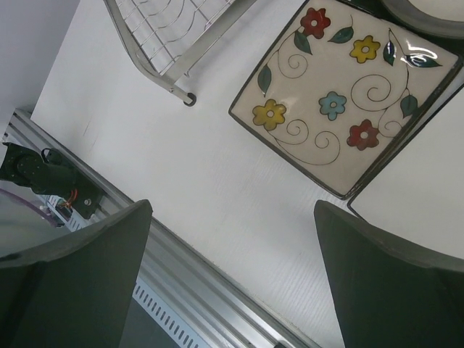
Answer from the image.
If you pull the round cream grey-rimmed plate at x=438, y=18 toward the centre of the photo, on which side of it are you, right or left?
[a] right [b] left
b
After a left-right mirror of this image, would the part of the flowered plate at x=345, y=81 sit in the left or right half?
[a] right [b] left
b
